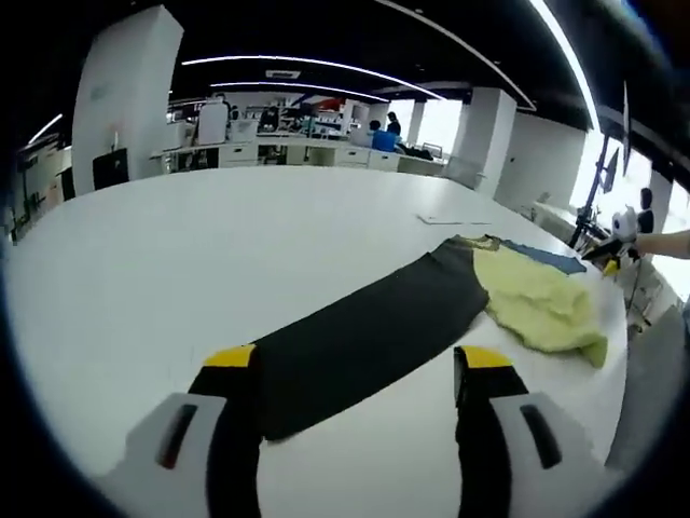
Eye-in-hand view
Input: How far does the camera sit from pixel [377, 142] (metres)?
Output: Approx. 2.58 meters.
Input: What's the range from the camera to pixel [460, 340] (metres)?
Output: Approx. 0.21 meters.
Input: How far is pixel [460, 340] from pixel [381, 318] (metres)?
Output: Approx. 0.09 meters.
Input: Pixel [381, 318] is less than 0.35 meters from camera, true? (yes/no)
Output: Yes.
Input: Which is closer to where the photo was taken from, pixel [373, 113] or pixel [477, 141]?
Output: Pixel [477, 141].
